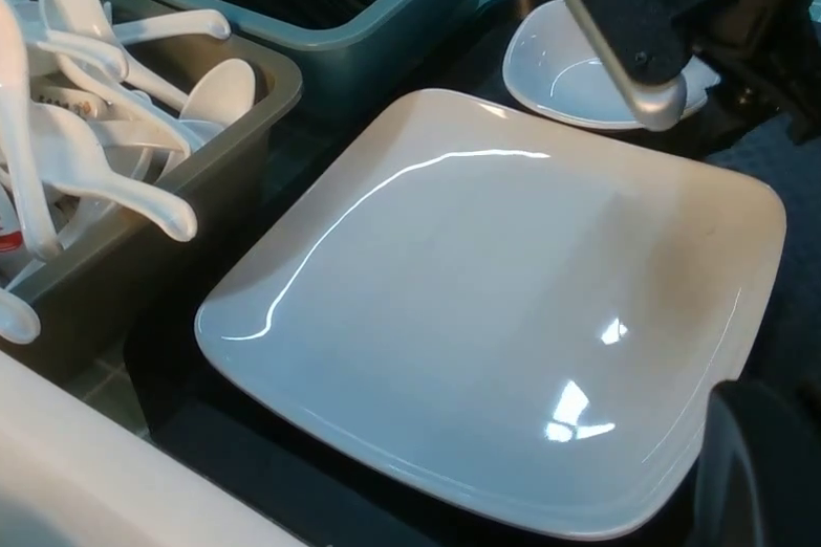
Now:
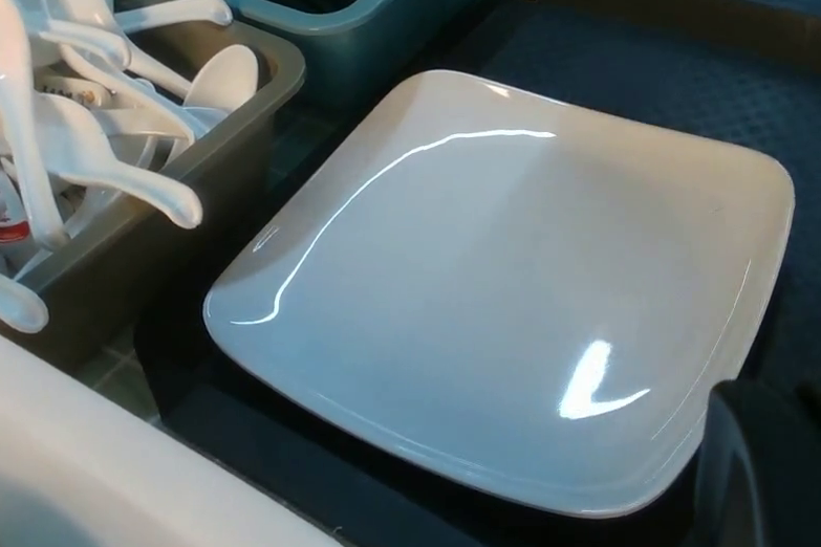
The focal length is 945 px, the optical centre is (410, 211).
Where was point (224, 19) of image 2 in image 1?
[223, 33]
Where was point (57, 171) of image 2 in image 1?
[51, 181]
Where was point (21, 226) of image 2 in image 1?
[14, 236]
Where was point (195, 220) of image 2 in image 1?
[189, 233]
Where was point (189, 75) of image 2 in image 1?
[186, 88]
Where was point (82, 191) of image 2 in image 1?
[75, 201]
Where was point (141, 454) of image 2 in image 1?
[132, 469]
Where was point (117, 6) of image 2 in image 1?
[116, 18]
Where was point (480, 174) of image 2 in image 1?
[475, 193]
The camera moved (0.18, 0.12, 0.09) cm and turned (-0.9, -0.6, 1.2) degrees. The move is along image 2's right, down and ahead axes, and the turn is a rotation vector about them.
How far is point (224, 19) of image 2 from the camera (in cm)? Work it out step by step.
Same point in image 1: (223, 33)
Lens distortion: small
With the camera's turn undone = (223, 33) rotated by (0.9, 0.6, -1.2) degrees = (229, 22)
Disparity in x = 229 − 224 = 5 px, too small to triangulate
Estimated depth ≈ 51.8 cm
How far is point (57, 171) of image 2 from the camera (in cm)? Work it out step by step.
Same point in image 1: (51, 181)
Lens distortion: small
With the camera's turn undone = (51, 181) rotated by (0.9, 0.6, -1.2) degrees = (61, 174)
Disparity in x = 61 − 57 = 4 px, too small to triangulate
Estimated depth ≈ 46.6 cm
